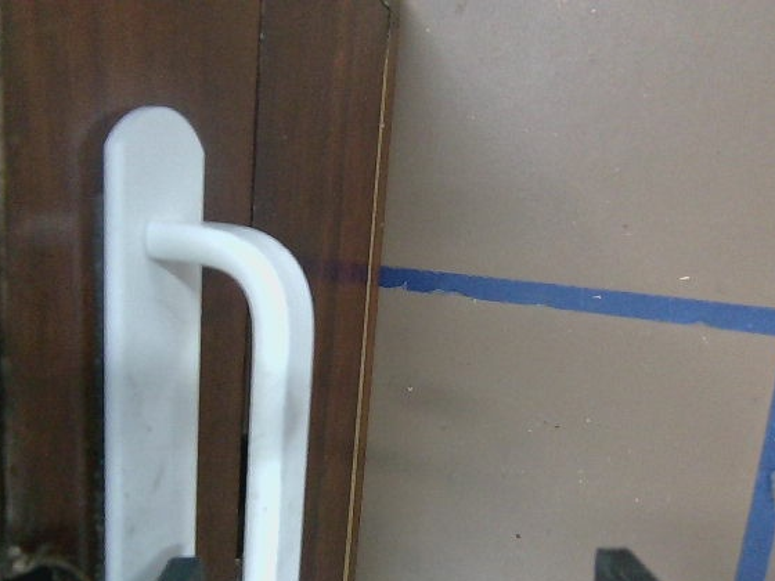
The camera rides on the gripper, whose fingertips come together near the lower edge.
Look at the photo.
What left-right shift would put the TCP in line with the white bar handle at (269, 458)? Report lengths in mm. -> Maybe 27 mm to the left.
